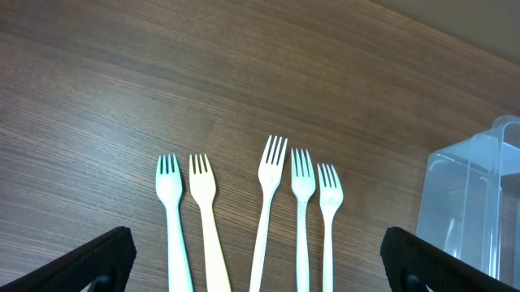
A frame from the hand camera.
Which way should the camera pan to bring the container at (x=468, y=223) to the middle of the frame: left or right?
right
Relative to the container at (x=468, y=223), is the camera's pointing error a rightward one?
no
